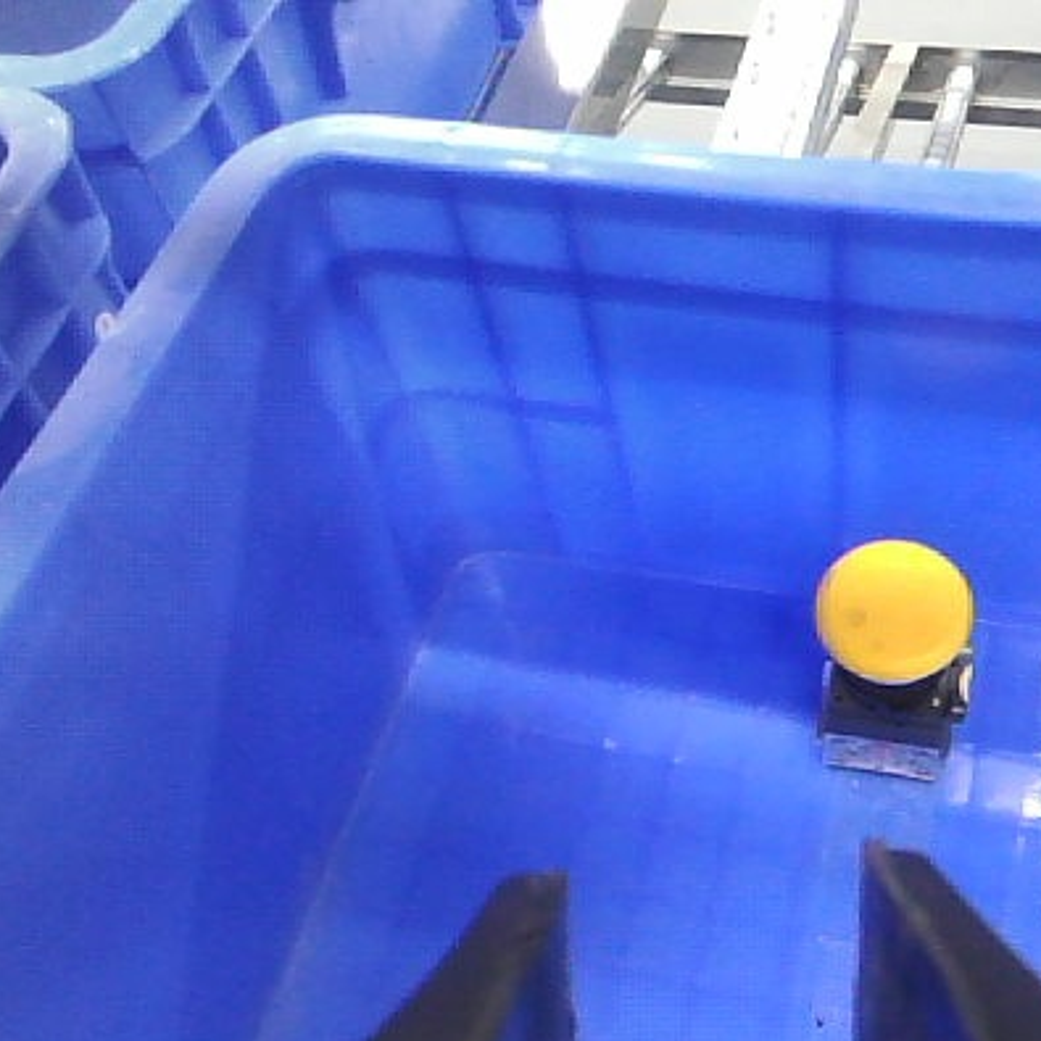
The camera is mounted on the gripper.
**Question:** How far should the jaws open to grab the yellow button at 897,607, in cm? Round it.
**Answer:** The real-world width of the yellow button at 897,607 is close to 4 cm.

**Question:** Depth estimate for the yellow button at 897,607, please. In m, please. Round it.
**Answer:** The camera sees the yellow button at 897,607 at a depth of 0.31 m.

